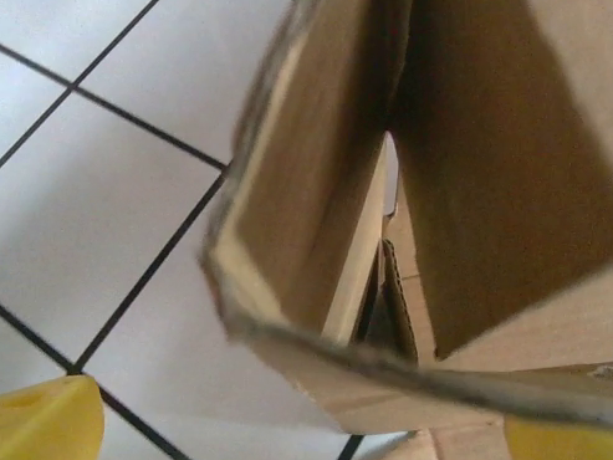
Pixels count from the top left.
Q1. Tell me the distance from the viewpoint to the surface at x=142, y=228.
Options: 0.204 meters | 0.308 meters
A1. 0.204 meters

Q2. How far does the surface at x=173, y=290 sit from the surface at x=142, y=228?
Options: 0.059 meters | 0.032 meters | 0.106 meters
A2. 0.032 meters

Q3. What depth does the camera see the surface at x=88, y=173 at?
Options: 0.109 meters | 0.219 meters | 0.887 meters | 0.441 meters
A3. 0.219 meters

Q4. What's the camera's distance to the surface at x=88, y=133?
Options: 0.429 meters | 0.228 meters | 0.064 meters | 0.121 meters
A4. 0.228 meters

